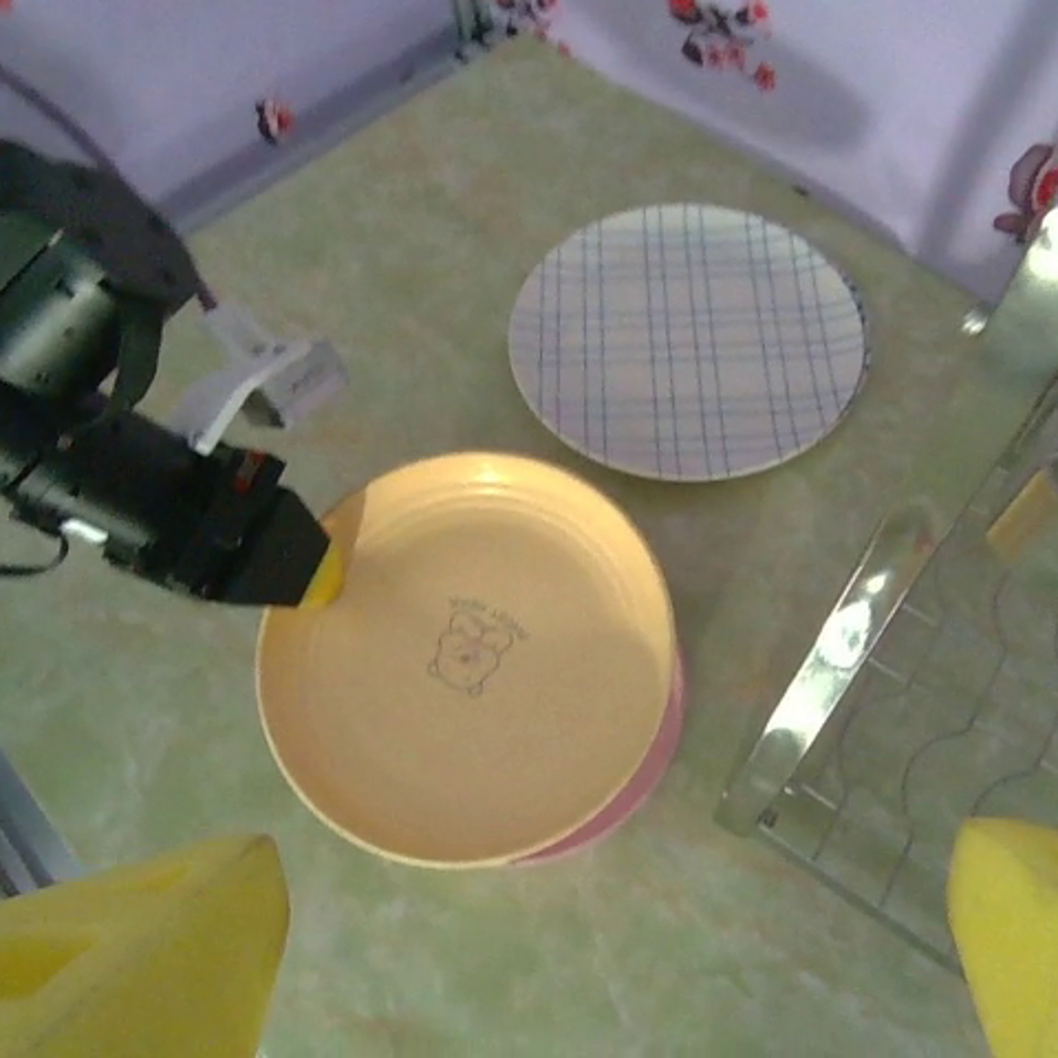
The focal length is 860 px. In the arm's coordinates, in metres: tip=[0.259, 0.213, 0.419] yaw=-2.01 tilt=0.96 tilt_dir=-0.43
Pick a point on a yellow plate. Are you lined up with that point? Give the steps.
Yellow plate: at (470, 704)
Where the gripper would land, going straight down: (639, 994)
Gap right in the image ≈ -0.077 m
Gap up in the image ≈ 0.125 m
Image right, in the arm's axes = (cos(yaw), sin(yaw)) = (cos(-2.01), sin(-2.01)) = (-0.425, -0.905)
Image up, in the arm's axes = (-sin(yaw), cos(yaw)) = (0.905, -0.425)
Move = gap right × image right + gap up × image up = -0.077 × (-0.425, -0.905) + 0.125 × (0.905, -0.425) = (0.146, 0.017) m
New position = tip + move = (0.259, 0.213) + (0.146, 0.017) = (0.405, 0.230) m
Distance to move = √(0.146² + 0.017²) = 0.147 m
Lined up (within 0.02 m)? 0.147 ≥ 0.02, so no
